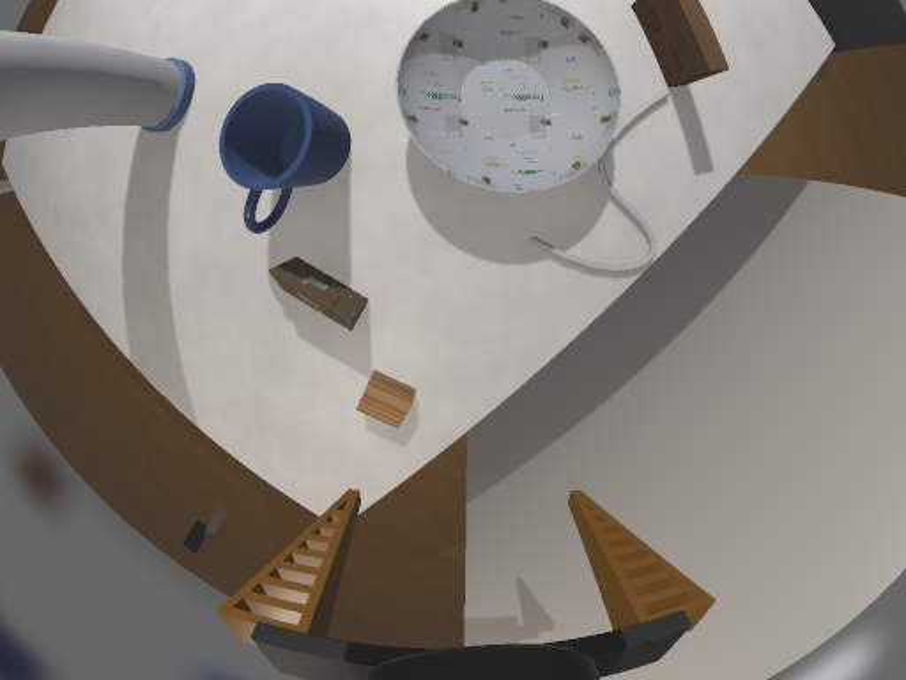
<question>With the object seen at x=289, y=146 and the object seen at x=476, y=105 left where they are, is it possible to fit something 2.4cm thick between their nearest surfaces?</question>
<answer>yes</answer>
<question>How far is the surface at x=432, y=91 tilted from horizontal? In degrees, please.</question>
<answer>39</answer>
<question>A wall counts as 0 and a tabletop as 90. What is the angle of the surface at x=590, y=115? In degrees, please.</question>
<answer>47</answer>
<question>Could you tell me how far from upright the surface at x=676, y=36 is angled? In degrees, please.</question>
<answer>1</answer>
